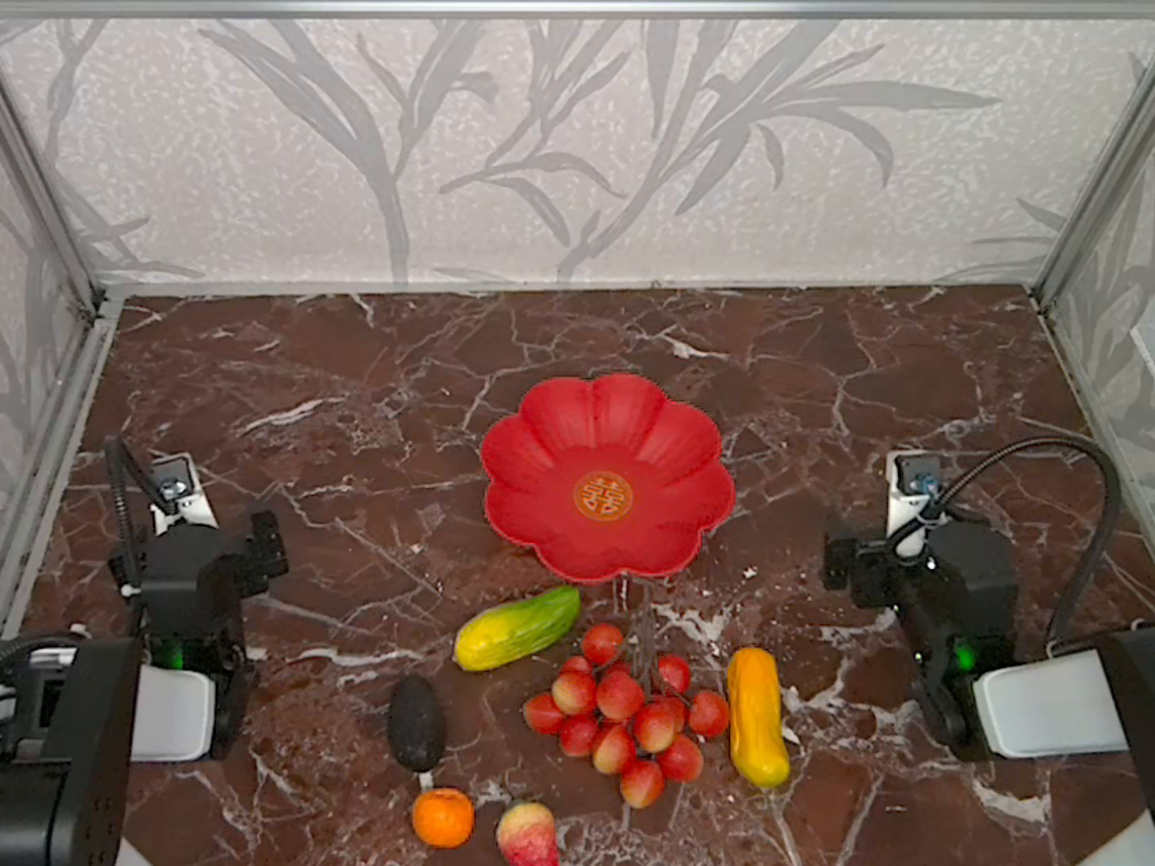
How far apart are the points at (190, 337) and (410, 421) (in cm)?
29.4
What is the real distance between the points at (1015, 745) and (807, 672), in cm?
26.9
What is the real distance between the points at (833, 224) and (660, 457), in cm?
38.0
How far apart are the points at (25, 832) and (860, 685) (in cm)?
72.2
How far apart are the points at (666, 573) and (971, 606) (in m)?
0.318
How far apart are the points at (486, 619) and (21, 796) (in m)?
0.496
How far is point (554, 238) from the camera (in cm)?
122.2
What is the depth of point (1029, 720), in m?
0.654
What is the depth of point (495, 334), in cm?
119.9
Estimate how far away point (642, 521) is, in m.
1.030
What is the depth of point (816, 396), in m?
1.146
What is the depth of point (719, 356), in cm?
117.1
